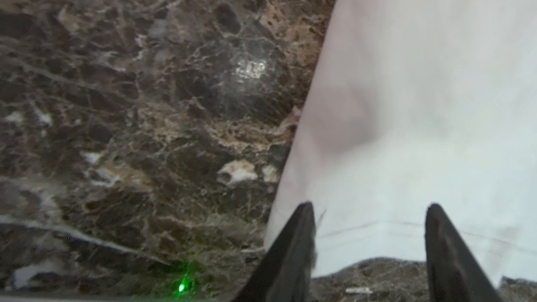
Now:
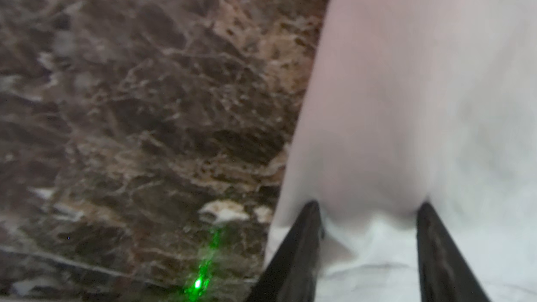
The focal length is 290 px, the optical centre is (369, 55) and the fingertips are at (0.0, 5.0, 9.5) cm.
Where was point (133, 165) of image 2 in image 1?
[176, 127]
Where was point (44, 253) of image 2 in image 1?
[64, 227]
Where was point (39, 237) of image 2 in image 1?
[69, 207]
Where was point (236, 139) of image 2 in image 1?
[259, 102]
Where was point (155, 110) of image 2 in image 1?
[206, 79]
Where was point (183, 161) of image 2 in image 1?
[216, 123]
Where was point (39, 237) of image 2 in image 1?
[68, 207]
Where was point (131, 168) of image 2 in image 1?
[174, 130]
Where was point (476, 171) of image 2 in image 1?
[421, 120]
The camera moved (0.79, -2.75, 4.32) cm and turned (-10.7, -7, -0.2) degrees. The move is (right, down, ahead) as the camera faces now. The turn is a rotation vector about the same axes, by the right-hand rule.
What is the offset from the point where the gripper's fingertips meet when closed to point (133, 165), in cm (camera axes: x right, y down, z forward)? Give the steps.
Match in image 1: (176, 127)
Lens distortion: small
With the camera's turn undone = (176, 127) rotated by (10.7, 7, 0.2) degrees = (228, 68)
Disparity in y = 68 - 165 = -97 px
Pixels from centre = 68 - 55 = 13 px
Depth = (focal length * move down - pixels from centre * move ahead) / disparity = (290 * (-2.75) - 13 * 4.32) / (-97) = (-797.5 - 56.16) / (-97) = -853.66 / (-97) = 8.8 cm
Right of the camera: about -7.2 cm
Down from the camera: about 3.1 cm
From the fingertips = (right, down, depth) - fingertips = (-7.2, 3.1, 8.8) - (0.0, 5.0, 9.5) = (-7.2, -1.9, -0.7) cm
Between the fingers? no
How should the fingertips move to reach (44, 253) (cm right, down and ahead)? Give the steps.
Match in image 1: (64, 227)
Lens distortion: small
With the camera's turn undone = (64, 227) rotated by (10.7, 7, 0.2) degrees = (149, 146)
Disparity in y = 146 - 253 = -107 px
Pixels from centre = 146 - 55 = 91 px
Depth = (focal length * move down - pixels from centre * move ahead) / disparity = (290 * (-2.75) - 91 * 4.32) / (-107) = (-797.5 - 393.12) / (-107) = -1190.62 / (-107) = 11.1 cm
Right of the camera: about -12.5 cm
Down from the camera: about 7.1 cm
From the fingertips = (right, down, depth) - fingertips = (-12.5, 7.1, 11.1) - (0.0, 5.0, 9.5) = (-12.5, 2.1, 1.6) cm
Between the fingers? no
